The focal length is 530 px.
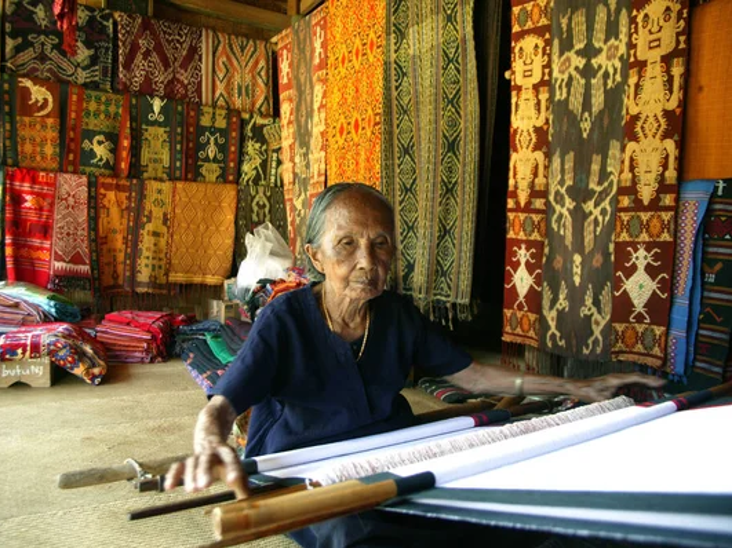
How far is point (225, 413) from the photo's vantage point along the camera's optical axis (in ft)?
3.67

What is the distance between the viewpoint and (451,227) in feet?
9.87

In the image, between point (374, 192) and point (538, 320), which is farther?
point (538, 320)

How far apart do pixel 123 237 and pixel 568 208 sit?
13.7 ft

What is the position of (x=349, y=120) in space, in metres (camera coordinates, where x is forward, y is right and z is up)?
(3.82, -0.12, 1.10)

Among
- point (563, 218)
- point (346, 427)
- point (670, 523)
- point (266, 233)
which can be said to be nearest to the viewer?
point (670, 523)

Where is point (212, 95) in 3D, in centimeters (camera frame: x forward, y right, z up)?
(532, -154, 179)

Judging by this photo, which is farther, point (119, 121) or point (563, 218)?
point (119, 121)

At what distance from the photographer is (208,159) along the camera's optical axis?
536cm

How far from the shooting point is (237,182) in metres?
5.51

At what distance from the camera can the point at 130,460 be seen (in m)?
1.00

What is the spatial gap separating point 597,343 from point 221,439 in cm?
187

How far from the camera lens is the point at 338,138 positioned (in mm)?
3972

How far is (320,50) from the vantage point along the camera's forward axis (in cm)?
417

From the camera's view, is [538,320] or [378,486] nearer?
[378,486]

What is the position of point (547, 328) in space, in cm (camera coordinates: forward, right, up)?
(254, 86, -26)

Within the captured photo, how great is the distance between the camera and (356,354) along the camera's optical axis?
147 cm

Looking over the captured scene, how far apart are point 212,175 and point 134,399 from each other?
2878 mm

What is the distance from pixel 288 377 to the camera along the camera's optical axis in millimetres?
1375

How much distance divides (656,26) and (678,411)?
5.30ft

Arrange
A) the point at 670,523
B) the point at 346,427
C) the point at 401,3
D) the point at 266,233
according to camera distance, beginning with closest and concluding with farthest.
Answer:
the point at 670,523
the point at 346,427
the point at 401,3
the point at 266,233

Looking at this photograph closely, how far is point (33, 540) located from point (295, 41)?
413 cm

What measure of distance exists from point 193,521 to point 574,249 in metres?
1.89
